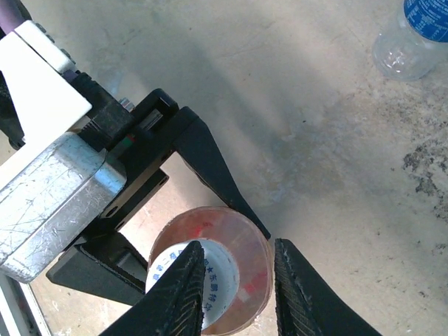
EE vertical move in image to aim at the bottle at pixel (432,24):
up
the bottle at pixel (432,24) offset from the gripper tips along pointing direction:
18.1 cm
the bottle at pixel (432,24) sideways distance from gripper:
15.0 cm right
